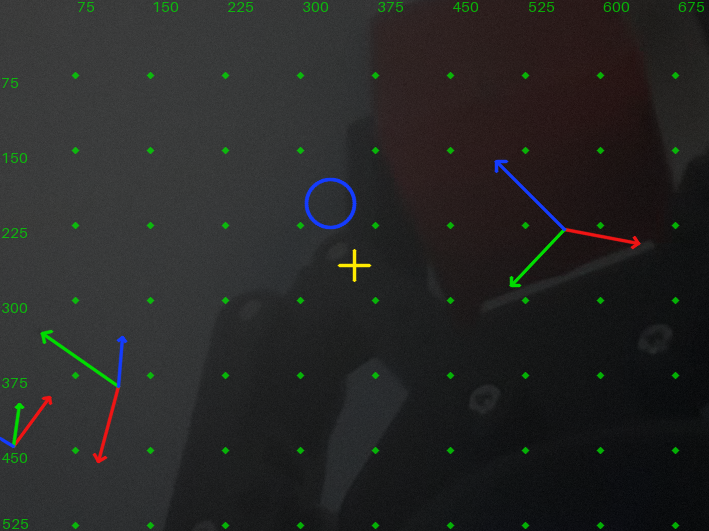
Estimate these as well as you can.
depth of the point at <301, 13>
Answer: 26.0 centimeters
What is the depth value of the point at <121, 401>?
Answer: 32.3 centimeters
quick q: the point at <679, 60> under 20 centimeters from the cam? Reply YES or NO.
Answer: NO
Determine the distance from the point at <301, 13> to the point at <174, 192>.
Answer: 5.3 centimeters
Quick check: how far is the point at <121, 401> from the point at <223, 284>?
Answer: 4.7 centimeters
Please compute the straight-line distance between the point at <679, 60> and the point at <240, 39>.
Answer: 9.4 centimeters
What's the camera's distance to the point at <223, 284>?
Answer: 30.1 centimeters
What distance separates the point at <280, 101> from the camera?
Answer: 27.2 centimeters
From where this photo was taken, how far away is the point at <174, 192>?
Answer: 28.6 centimeters
